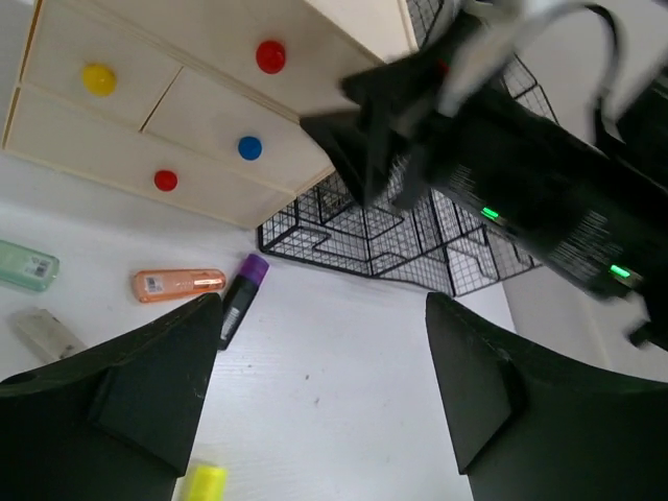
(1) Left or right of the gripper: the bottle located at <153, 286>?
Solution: Left
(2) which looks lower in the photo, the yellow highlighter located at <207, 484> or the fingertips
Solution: The yellow highlighter located at <207, 484>
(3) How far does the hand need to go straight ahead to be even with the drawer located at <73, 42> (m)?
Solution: 0.165 m
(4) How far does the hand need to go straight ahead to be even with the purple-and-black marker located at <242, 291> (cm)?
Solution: 14.3 cm
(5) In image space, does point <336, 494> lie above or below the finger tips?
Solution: Below
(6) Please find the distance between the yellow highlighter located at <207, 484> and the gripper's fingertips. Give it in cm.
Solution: 24.5 cm
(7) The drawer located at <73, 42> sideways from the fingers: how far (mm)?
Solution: 147 mm to the left
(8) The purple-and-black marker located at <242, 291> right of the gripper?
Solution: Nope
